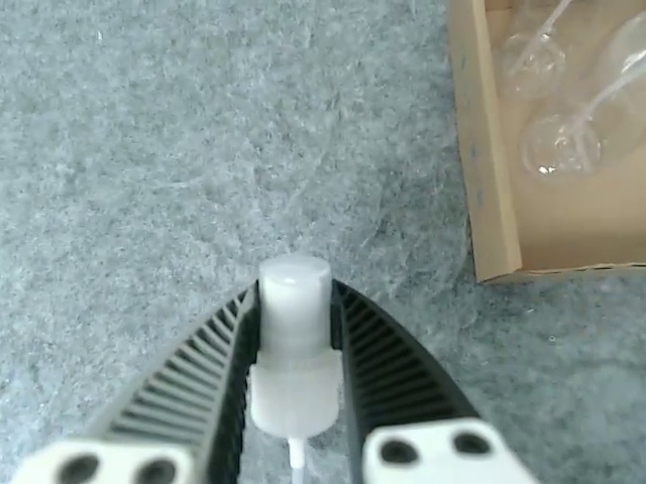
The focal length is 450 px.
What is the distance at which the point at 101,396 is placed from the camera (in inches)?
9.47

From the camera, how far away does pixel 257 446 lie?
8.84 inches

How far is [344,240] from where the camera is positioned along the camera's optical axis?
0.812 ft

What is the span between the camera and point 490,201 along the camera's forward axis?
0.670ft

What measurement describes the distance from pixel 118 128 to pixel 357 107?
5.87 inches

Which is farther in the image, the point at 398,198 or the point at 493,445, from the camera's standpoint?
the point at 398,198

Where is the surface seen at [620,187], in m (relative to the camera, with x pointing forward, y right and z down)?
(0.239, 0.156, -0.030)

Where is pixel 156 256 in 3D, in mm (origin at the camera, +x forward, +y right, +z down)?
(258, -93, 7)

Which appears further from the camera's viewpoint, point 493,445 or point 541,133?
point 541,133

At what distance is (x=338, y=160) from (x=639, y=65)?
0.18 m

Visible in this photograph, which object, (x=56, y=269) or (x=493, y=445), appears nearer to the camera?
(x=493, y=445)

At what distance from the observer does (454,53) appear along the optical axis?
0.804 ft

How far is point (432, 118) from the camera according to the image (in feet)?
0.86

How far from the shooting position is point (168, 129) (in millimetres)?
280

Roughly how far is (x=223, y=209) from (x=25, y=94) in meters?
0.17

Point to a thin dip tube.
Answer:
(295, 460)

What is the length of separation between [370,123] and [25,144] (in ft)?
0.72

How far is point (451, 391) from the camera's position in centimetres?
9.2
